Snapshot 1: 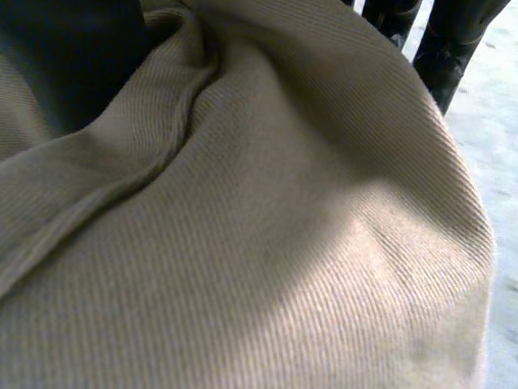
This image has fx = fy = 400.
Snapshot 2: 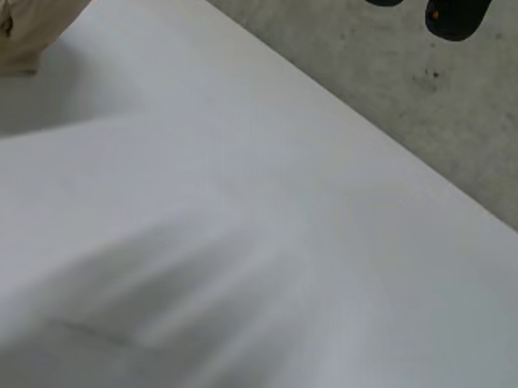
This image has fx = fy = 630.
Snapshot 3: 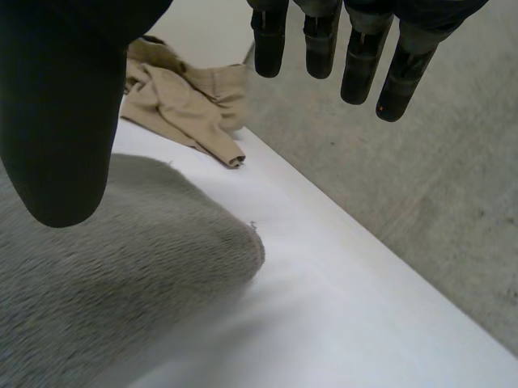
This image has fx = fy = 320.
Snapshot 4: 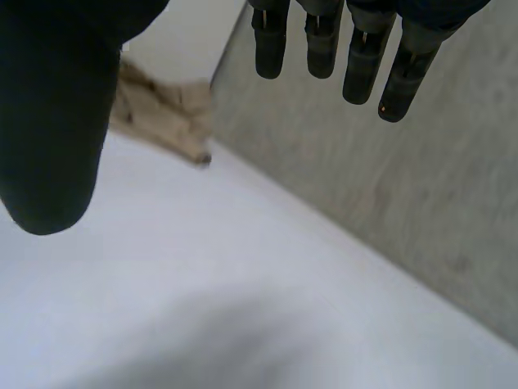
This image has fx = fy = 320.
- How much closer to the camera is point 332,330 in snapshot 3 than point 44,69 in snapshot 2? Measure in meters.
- 0.054 meters.
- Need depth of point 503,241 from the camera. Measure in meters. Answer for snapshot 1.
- 0.483 meters.
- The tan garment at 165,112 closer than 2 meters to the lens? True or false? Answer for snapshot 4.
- True.
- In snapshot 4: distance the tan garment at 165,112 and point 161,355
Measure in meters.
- 0.583 meters.
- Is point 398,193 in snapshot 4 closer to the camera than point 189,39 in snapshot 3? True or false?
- True.
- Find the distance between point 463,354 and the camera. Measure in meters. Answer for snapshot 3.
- 0.408 meters.
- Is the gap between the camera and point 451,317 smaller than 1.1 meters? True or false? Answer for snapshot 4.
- True.
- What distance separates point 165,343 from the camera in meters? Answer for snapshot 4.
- 0.196 meters.
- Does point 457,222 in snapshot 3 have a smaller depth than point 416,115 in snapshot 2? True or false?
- True.
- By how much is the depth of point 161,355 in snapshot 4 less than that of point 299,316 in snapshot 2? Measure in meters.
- 0.121 meters.
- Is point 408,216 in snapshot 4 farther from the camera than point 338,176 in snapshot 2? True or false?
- True.
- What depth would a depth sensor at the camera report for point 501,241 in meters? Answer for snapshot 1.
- 0.483 meters.
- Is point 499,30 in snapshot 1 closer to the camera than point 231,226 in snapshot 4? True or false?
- False.
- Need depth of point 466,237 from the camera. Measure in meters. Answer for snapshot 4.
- 0.568 meters.
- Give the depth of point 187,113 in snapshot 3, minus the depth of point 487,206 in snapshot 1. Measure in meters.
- 0.085 meters.
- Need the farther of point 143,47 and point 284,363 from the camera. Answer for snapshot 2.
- Point 143,47.
